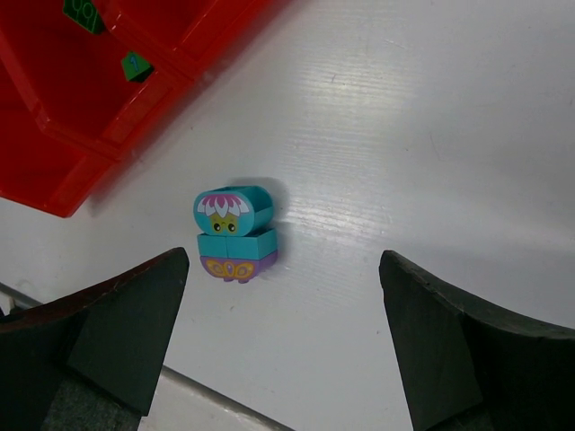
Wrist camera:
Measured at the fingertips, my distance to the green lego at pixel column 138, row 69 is 9.4 inches.
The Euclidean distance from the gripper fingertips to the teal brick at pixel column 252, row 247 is 5.6 inches.
